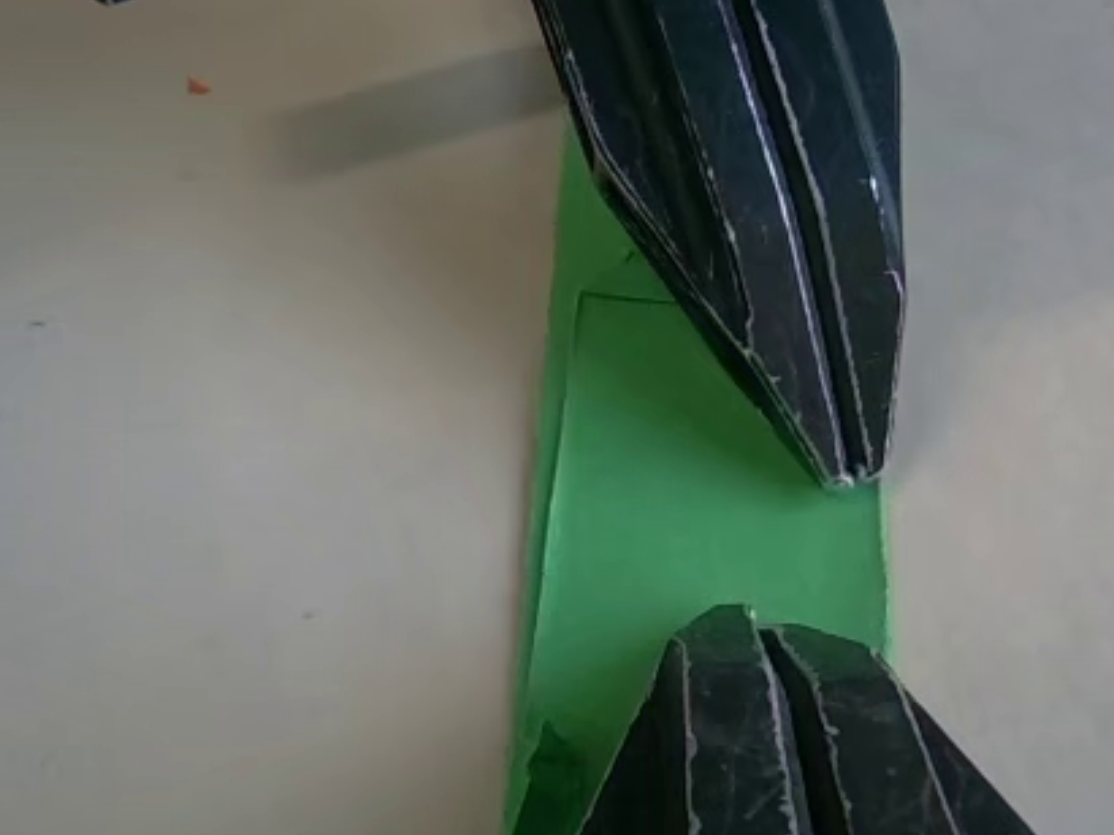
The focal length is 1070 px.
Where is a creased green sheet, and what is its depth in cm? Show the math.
Pixel: (676, 508)
Opposite edges: (530, 572), (883, 606)
Apparent span = sqrt((883 - 530)**2 + (606 - 572)**2) = 355 px
Real span ~ 3.8 cm
Distance from the camera = focal length * real span / apparent span = 1070 * 3.8 / 355 = 11.5 cm
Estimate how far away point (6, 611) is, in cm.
11.5
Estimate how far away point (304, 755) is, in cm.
10.6
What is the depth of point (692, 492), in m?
0.117
